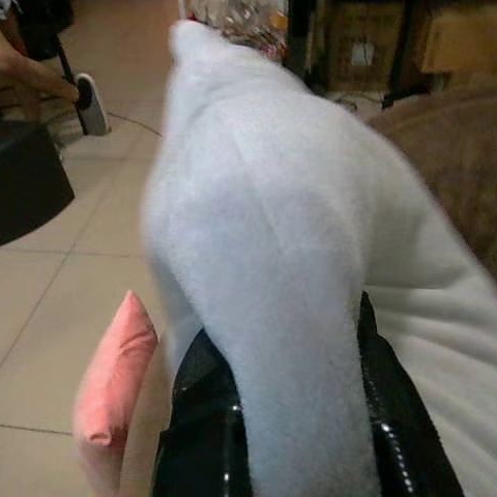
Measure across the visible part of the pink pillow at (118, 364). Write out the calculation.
Real size ≈ 29.1 cm
Endpoints: (88, 478), (136, 296)
Apparent size = √((136 − 88)² + (478 − 296)²) = 188 px
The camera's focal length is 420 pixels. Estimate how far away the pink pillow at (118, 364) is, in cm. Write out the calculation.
Distance from the camera = focal length × real size ÷ apparent size = 420 × 29.1 ÷ 188 = 65.0 cm
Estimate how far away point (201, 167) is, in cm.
7.7
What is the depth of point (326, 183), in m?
0.071
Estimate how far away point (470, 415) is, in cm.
10.6
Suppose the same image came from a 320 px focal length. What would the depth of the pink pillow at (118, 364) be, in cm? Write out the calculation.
Distance from the camera = focal length × real size ÷ apparent size = 320 × 29.1 ÷ 188 = 49.5 cm
